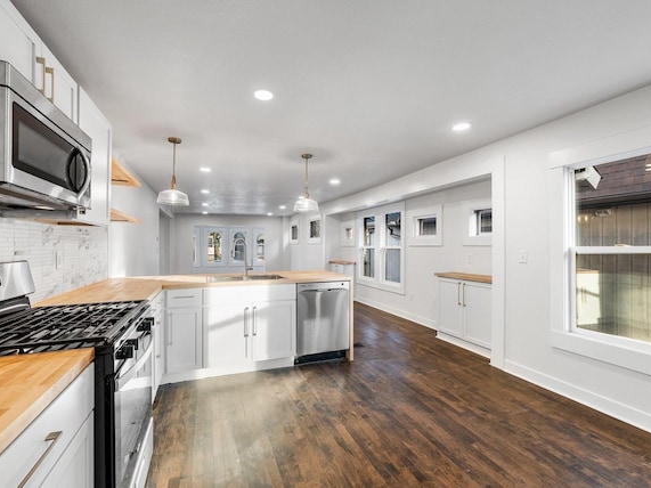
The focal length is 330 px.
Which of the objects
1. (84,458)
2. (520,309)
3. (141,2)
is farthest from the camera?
(520,309)

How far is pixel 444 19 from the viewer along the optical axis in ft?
5.34

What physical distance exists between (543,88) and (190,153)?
350 centimetres

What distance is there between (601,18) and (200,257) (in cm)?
1083

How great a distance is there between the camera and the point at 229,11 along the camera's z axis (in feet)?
5.18

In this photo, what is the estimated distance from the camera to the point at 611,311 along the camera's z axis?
2.69 m

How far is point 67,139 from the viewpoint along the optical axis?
1.58 meters

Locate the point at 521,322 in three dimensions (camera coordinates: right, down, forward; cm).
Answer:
(189, 76, 323)

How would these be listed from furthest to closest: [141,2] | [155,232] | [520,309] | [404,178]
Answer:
[155,232] → [404,178] → [520,309] → [141,2]

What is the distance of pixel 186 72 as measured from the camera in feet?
6.97

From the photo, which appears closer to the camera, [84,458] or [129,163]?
[84,458]

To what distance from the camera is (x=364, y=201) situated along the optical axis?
20.9 ft

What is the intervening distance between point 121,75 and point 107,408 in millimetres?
1995

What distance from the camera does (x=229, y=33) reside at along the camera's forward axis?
1740 mm

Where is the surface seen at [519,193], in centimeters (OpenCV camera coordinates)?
(189, -49, 326)

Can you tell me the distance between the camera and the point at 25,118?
1.24m

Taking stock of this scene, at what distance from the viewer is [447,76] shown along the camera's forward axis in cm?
217

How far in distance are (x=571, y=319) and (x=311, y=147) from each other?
9.74 ft

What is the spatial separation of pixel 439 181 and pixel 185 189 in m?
4.55

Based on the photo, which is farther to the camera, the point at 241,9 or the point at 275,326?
the point at 275,326

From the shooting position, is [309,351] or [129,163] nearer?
[309,351]

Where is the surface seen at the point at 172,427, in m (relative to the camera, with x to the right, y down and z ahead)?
(-1.06, 1.27, 2.32)

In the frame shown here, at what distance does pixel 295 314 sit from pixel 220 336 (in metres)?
0.77
